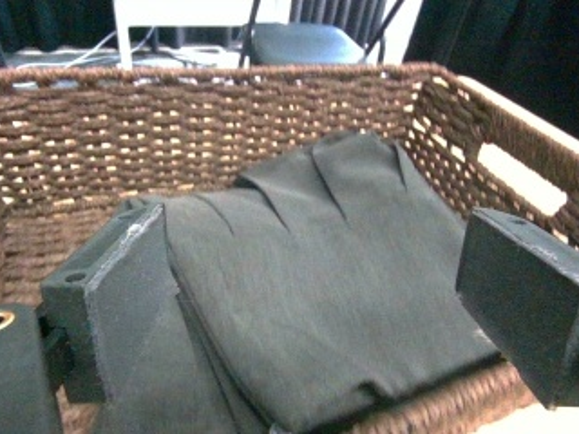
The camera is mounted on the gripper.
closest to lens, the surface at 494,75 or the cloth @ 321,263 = the cloth @ 321,263
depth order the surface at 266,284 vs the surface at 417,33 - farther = the surface at 417,33
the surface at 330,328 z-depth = 22.7 centimetres
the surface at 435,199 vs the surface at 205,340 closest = the surface at 205,340
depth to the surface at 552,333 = 7.2 centimetres
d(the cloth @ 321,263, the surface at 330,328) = 4.8 centimetres
